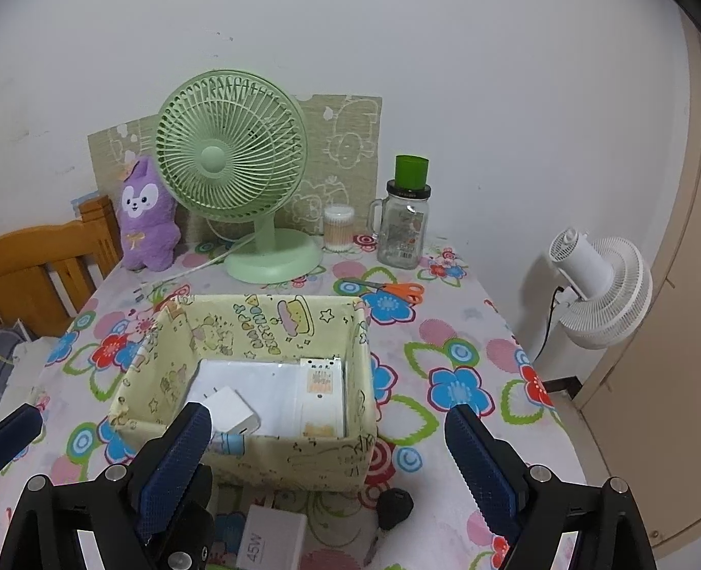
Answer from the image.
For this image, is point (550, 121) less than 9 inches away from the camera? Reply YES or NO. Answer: NO
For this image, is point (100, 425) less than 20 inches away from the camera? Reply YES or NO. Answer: YES
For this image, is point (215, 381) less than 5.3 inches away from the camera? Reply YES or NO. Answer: NO
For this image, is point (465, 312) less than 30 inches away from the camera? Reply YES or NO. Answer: YES
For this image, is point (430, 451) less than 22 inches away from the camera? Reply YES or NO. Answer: YES
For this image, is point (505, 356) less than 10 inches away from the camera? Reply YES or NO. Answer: NO
